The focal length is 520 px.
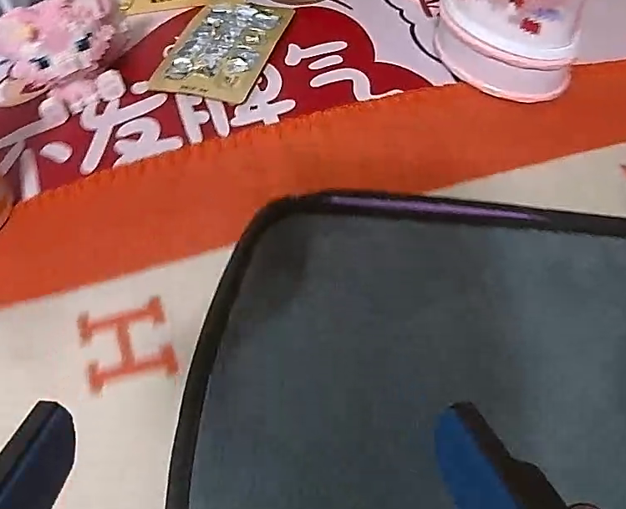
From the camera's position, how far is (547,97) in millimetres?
327

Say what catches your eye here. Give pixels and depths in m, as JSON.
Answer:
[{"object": "blister pack", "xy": [228, 48], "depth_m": 0.345}, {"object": "pink block toy", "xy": [61, 42], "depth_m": 0.280}, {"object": "grey towel", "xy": [461, 376], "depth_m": 0.224}]

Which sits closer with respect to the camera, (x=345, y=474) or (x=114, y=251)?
(x=345, y=474)

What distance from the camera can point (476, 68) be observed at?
0.323 metres

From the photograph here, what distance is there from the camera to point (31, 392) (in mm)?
225

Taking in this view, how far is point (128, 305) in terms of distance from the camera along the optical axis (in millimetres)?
251

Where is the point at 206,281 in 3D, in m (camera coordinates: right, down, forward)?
(-0.055, 0.014, 0.259)

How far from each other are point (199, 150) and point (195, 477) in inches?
7.62

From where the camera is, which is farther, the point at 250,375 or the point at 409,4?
the point at 409,4

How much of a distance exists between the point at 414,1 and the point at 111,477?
409mm

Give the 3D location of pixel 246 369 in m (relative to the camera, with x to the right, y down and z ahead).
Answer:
(-0.029, 0.050, 0.218)

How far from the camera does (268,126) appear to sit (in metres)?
0.313

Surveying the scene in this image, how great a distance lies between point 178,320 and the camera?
248mm

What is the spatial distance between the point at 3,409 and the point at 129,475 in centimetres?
7.9

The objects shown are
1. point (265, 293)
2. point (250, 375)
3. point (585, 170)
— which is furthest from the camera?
point (585, 170)

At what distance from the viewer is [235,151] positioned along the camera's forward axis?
30.2cm

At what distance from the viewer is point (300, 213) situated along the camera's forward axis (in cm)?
26.3

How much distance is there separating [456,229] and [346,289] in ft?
0.227
